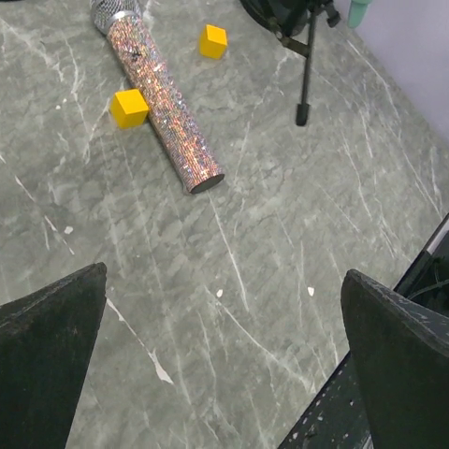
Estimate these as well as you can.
- Using depth, how far is the glittery microphone @ (189, 144) from the yellow cube @ (128, 108) in inches? Reply in plain English.
- Close to 2.6 inches.
- The yellow cube @ (128, 108): how wide in inches? Reply in plain English.
- It measures about 1.4 inches.
- Camera-to-yellow cube @ (128, 108) range in inches? Reply in plain English.
- It's roughly 14.8 inches from the lens.
